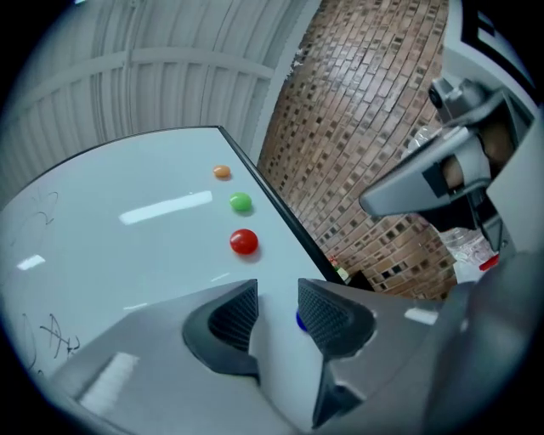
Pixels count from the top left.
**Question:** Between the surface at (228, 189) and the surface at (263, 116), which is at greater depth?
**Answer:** The surface at (263, 116).

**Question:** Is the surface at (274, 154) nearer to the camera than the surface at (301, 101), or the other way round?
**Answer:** The surface at (301, 101).

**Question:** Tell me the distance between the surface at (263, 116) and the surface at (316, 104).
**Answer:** About 0.671 meters.

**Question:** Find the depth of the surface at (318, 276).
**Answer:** About 0.131 meters.

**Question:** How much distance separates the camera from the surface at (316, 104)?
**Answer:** About 0.678 meters.

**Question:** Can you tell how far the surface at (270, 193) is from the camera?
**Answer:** About 0.197 meters.

